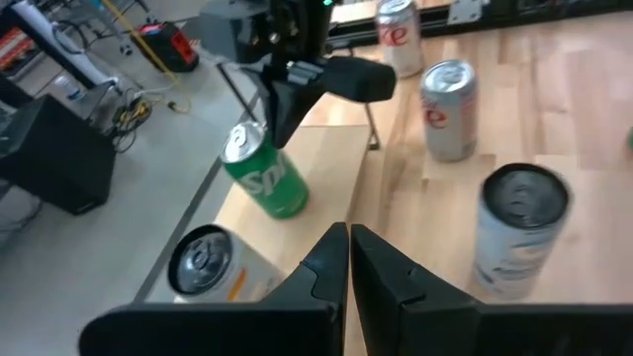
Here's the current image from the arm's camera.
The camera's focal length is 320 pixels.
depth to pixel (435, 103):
36 cm
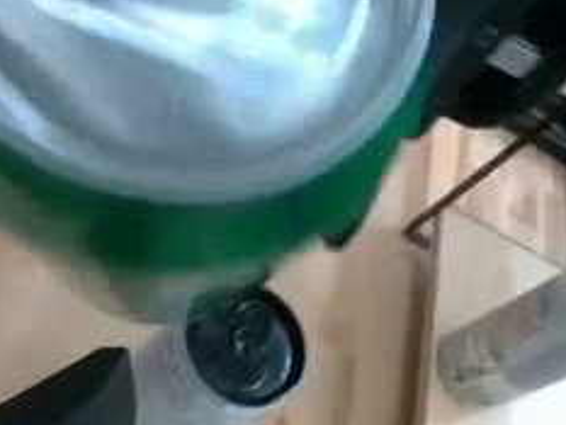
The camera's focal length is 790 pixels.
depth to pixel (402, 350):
56 cm
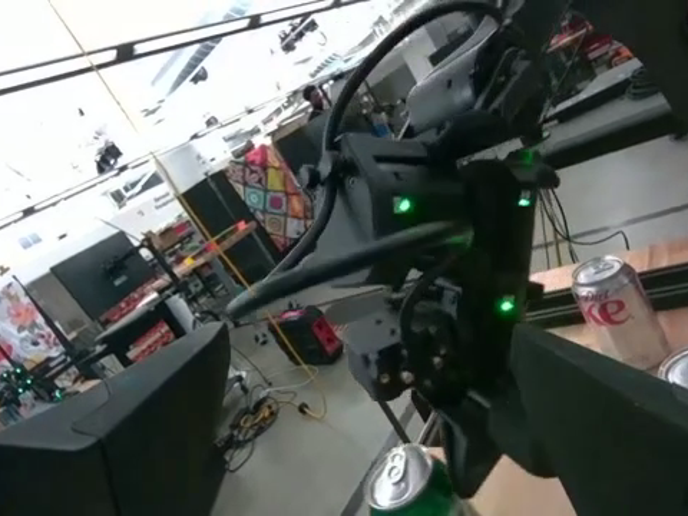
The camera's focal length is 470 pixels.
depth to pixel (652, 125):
87 cm
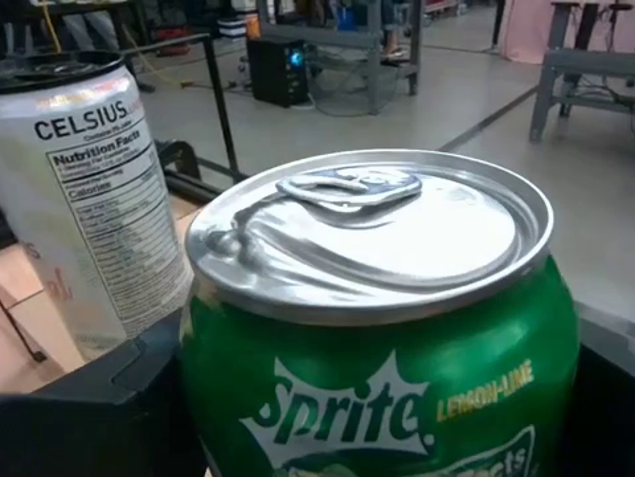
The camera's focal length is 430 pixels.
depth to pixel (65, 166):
14 cm
